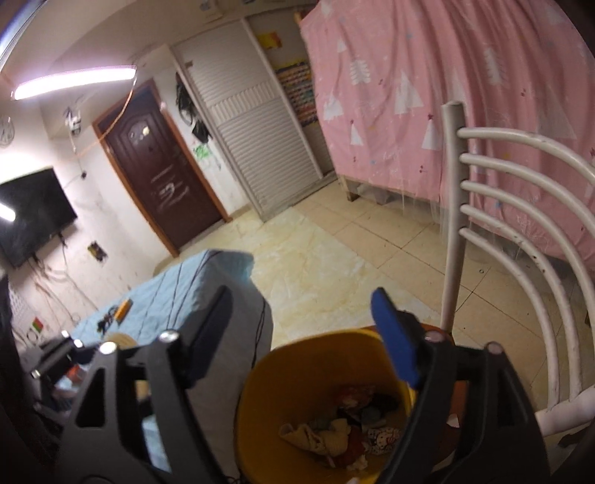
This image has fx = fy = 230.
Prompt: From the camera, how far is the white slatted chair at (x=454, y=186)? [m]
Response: 0.25

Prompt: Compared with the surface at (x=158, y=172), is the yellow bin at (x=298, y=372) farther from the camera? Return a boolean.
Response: False

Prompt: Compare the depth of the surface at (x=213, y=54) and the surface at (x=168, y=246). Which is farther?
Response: surface at (x=168, y=246)

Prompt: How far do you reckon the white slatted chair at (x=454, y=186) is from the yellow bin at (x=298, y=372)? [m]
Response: 0.35

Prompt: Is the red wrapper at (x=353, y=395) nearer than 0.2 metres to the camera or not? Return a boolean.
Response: False

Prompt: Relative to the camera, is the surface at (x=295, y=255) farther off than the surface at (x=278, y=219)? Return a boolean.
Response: False

